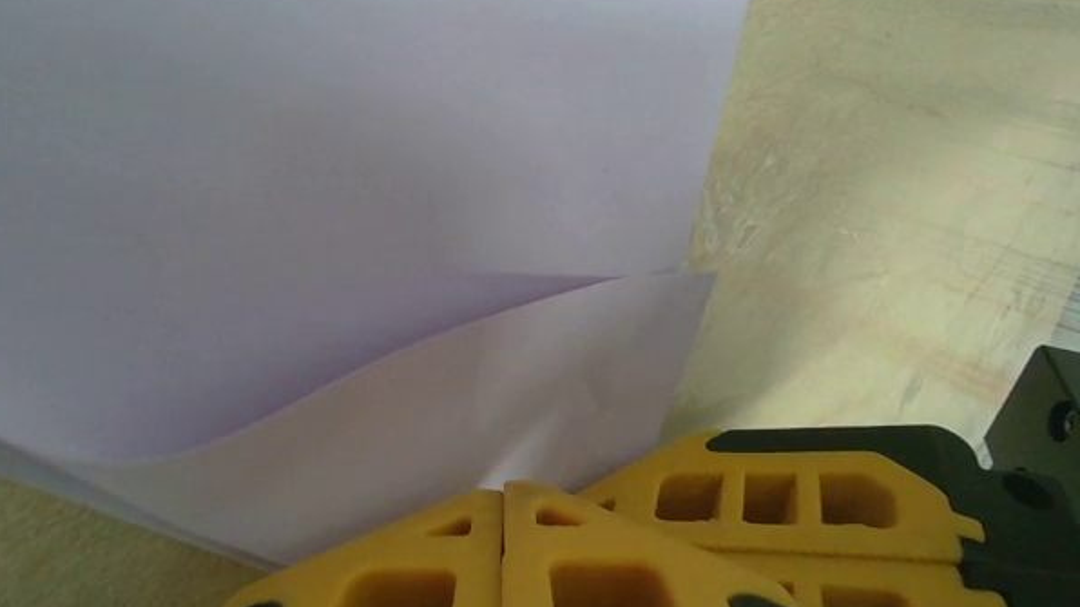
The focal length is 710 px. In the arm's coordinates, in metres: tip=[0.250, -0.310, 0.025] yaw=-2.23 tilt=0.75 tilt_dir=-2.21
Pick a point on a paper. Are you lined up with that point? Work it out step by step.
Paper: pixel (337, 100)
Going straight down, the gripper lands at: (458, 483)
Gap right in the image ≈ -0.013 m
Gap up in the image ≈ 0.056 m
Image right, in the arm's axes = (cos(yaw), sin(yaw)) = (cos(-2.23), sin(-2.23)) = (-0.612, -0.790)
Image up, in the arm's axes = (-sin(yaw), cos(yaw)) = (0.790, -0.612)
Move = gap right × image right + gap up × image up = -0.013 × (-0.612, -0.790) + 0.056 × (0.790, -0.612) = (0.052, -0.024) m
Target = tip + move = (0.250, -0.310) + (0.052, -0.024) = (0.302, -0.334) m
Distance to move = √(0.052² + (-0.024)²) = 0.057 m
Lined up (within 0.02 m)? 0.057 ≥ 0.02, so no
